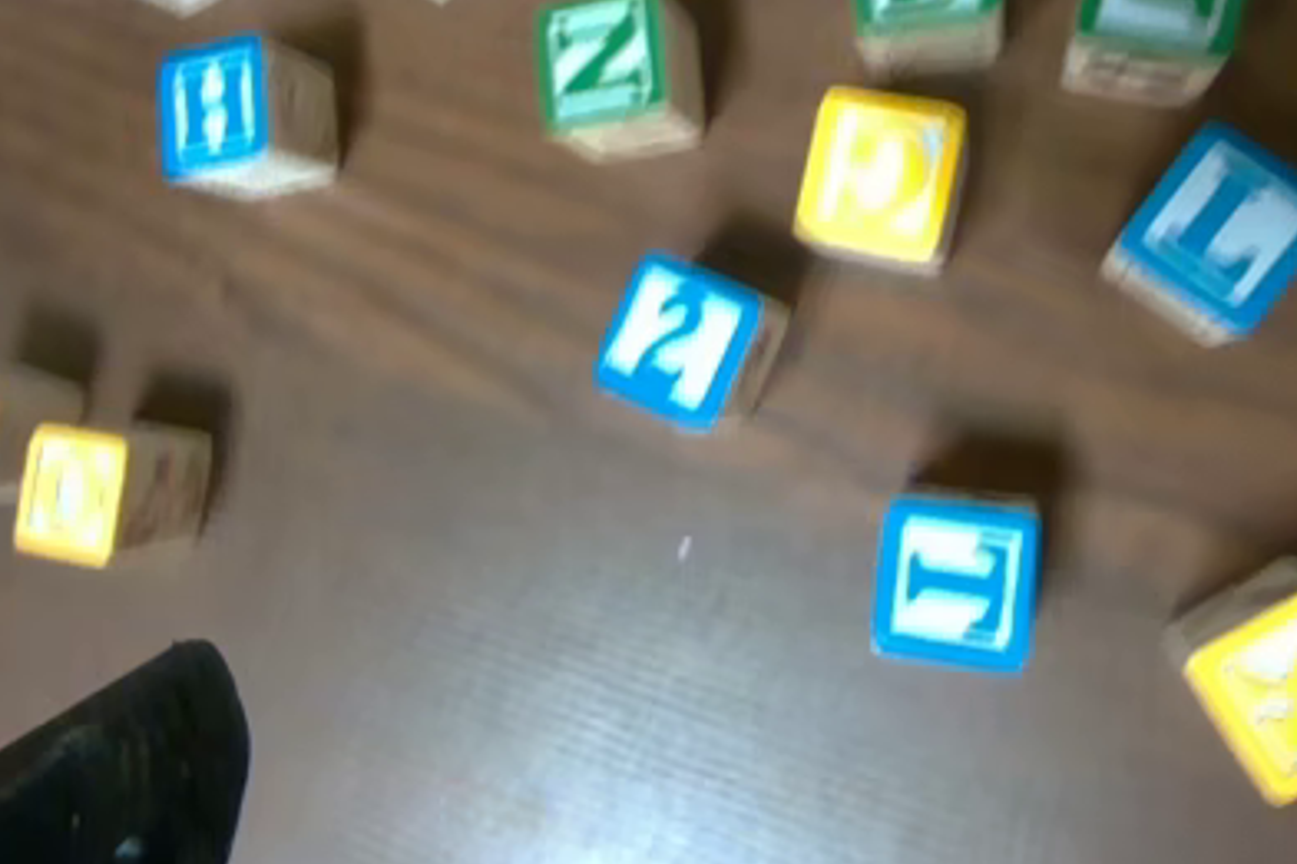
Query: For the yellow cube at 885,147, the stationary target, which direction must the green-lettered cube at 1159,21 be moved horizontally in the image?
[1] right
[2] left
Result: 2
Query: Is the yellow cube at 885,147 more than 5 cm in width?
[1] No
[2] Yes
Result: 1
